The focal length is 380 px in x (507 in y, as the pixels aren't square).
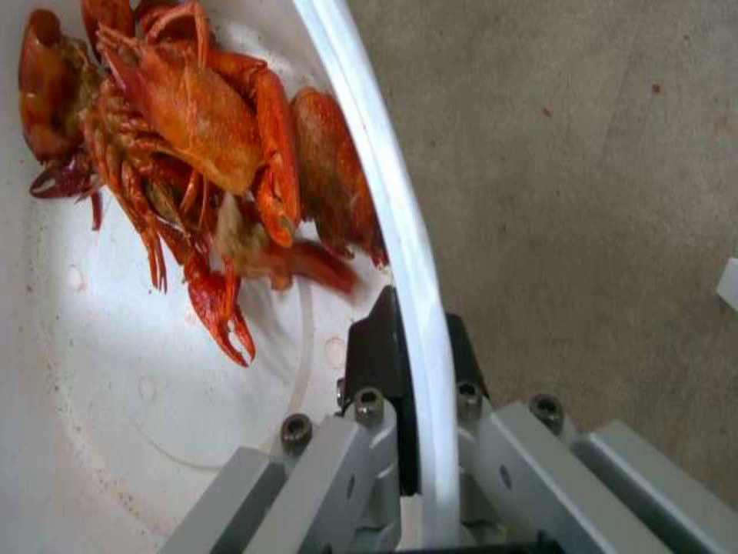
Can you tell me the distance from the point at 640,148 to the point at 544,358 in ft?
1.047

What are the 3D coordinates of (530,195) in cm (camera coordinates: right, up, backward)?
(29.5, 11.1, -68.1)

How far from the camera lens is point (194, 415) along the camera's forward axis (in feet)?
0.655

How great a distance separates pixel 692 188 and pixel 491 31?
15.15 inches

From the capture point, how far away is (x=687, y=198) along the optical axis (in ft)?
2.018

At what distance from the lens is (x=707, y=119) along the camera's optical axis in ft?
1.934

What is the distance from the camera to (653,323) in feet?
2.172

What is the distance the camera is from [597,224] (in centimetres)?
65.8

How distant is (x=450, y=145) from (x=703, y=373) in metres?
0.538

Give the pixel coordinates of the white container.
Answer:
(408, 231)

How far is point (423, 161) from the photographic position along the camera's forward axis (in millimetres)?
732

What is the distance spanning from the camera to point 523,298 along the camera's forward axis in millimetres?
716

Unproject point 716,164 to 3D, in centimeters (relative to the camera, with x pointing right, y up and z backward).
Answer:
(55.6, 13.5, -59.7)

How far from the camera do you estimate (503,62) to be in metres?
0.661

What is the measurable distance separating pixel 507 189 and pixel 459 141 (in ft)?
0.368
